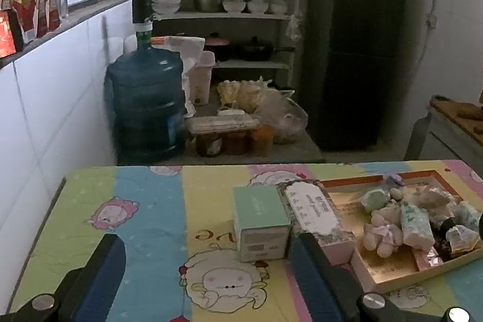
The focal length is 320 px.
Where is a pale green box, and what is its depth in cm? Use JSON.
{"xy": [258, 223], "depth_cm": 38.8}
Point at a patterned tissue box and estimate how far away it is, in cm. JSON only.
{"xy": [320, 215], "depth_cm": 40.5}
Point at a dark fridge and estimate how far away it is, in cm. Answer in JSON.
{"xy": [359, 50], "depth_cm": 180.4}
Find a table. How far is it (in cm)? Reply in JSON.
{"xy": [152, 259], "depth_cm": 41.9}
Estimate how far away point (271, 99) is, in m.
1.22
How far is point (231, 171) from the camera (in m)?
0.60
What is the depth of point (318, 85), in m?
2.01
